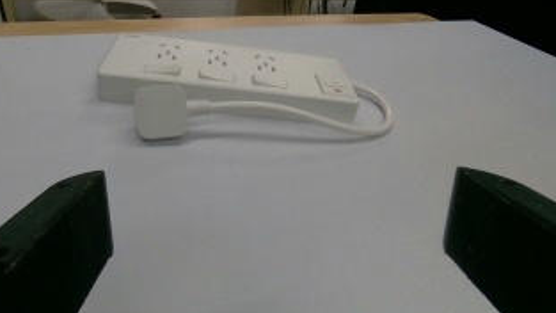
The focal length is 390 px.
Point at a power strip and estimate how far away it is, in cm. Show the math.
Location: (221, 72)
Endpoints: (101, 66), (353, 88)
Apparent size = sqrt((353 - 101)**2 + (88 - 66)**2) = 253 px
Real size ~ 21.1 cm
Distance from the camera = focal length * real size / apparent size = 390 * 21.1 / 253 = 32.5 cm
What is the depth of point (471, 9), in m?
1.17
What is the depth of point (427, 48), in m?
0.52
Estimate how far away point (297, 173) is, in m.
0.28
